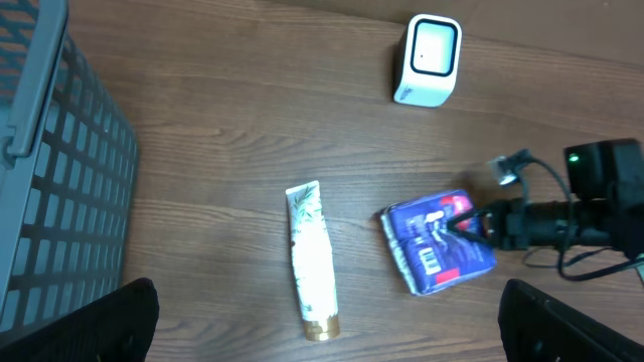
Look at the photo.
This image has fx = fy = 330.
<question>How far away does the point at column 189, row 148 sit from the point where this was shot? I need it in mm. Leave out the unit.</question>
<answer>504</answer>
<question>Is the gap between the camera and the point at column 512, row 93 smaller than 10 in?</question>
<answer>nope</answer>
